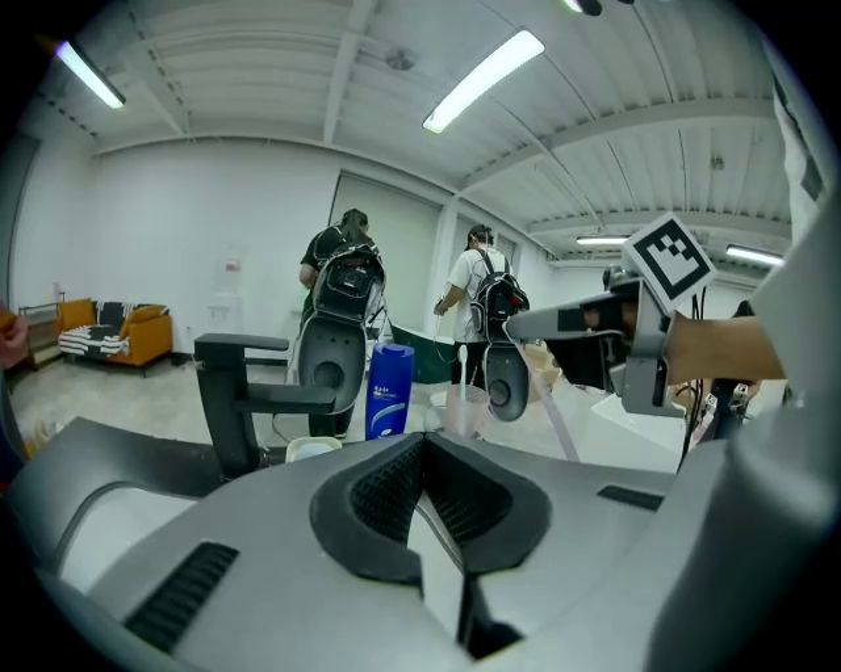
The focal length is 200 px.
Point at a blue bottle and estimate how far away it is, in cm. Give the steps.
Pixel: (388, 390)
Edge pixels: (367, 390), (410, 396)
Size in pixels = √((410 − 367)² + (396 − 390)²) = 43 px
Actual size ≈ 5.5 cm
Distance from the camera = focal length × actual size ÷ size in pixels = 200 × 5.5 ÷ 43 = 25.6 cm
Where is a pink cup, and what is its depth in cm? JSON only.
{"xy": [464, 410], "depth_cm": 31.7}
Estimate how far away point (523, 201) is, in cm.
261.1
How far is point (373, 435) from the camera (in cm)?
24.7
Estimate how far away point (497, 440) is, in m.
1.51
